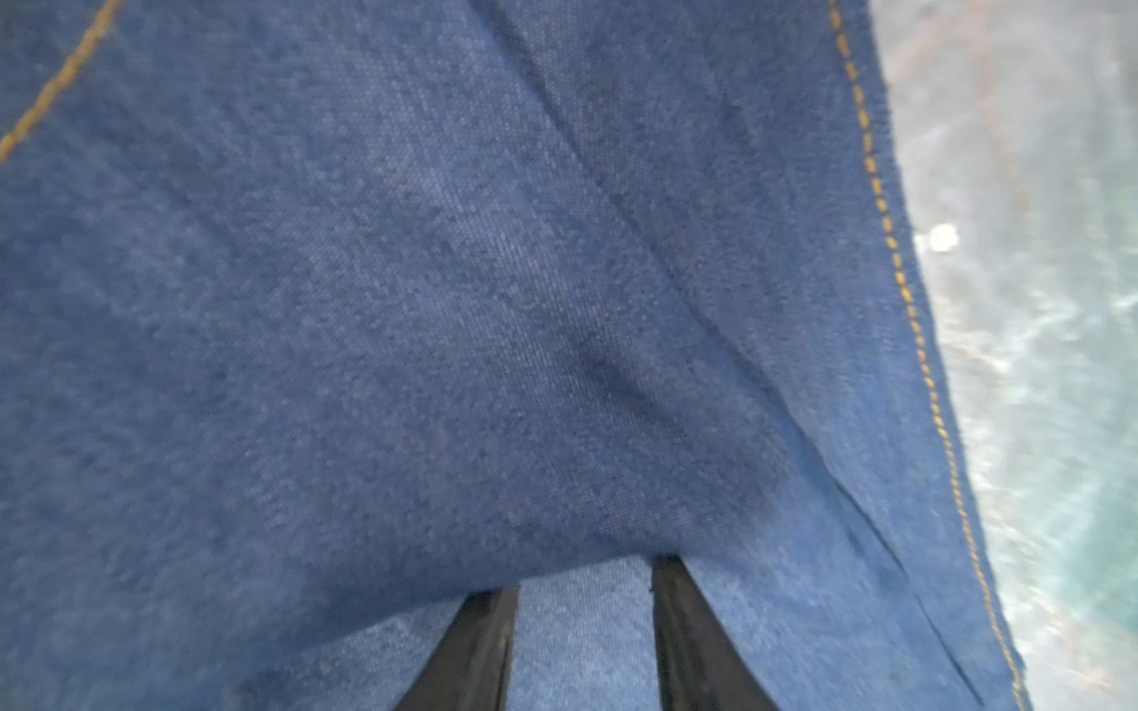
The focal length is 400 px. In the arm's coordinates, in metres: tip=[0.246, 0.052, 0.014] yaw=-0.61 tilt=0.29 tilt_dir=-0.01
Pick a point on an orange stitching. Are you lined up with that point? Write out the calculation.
Orange stitching: pixel (895, 250)
Spot straight below the gripper: (568, 573)
Error right in the picture ≈ 0.081 m
Error up in the picture ≈ 0.070 m
Picture right, in the arm's axes = (cos(yaw), sin(yaw)) = (cos(-0.61), sin(-0.61)) = (0.820, -0.573)
Picture up, in the arm's axes = (-sin(yaw), cos(yaw)) = (0.573, 0.820)
Move = error right × picture right + error up × picture up = 0.081 × (0.820, -0.573) + 0.070 × (0.573, 0.820) = (0.107, 0.011) m
Target = tip + move = (0.246, 0.052) + (0.107, 0.011) = (0.353, 0.063) m
Length of the move = √(0.107² + 0.011²) = 0.108 m
Lined up (within 0.02 m)? 0.108 ≥ 0.02, so no
